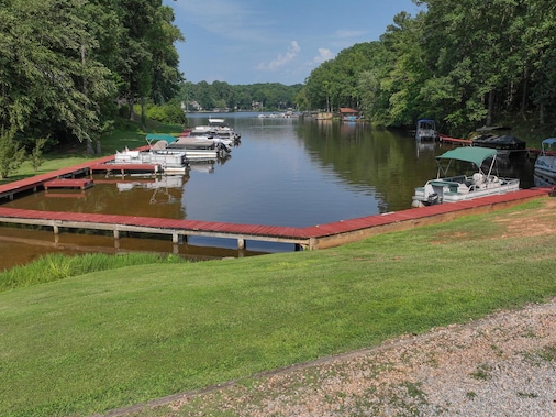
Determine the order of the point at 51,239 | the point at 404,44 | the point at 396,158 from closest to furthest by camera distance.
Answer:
the point at 51,239 → the point at 396,158 → the point at 404,44

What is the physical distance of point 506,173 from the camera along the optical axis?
29.2 m

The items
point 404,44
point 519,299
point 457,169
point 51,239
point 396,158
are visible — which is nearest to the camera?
point 519,299

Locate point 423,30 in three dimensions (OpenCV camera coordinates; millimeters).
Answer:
(19195, -23451, 57685)

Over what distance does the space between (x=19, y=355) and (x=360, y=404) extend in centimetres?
437

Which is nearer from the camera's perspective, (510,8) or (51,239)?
(51,239)

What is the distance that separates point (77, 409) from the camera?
4.48 m

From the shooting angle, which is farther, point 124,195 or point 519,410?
point 124,195

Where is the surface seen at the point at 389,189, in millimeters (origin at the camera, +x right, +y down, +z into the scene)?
(6223, -1043, 24569)

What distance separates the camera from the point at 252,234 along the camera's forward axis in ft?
48.4

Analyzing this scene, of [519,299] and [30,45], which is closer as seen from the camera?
[519,299]

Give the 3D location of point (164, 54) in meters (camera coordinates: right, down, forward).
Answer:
(-16.01, -21.70, 62.55)

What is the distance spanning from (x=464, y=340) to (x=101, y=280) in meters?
8.03

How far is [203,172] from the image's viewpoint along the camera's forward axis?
1296 inches

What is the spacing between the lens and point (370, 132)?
71.0 metres

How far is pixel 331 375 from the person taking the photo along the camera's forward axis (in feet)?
15.9

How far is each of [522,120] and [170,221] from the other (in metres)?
43.4

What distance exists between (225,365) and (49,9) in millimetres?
30971

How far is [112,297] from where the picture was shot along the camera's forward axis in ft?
26.8

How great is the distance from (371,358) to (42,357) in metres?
4.10

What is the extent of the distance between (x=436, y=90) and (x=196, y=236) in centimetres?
3976

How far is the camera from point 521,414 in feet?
13.3

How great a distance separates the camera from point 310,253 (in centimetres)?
1200
